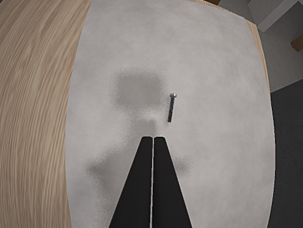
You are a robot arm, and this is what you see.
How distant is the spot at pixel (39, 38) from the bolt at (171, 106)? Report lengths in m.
I'd say 0.218 meters.
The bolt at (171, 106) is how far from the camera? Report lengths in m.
About 0.163 meters from the camera.
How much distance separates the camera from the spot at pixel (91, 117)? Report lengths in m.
0.155 meters or so.
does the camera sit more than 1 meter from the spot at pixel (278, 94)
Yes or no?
No
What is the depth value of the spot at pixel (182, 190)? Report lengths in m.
Roughly 0.153 meters.
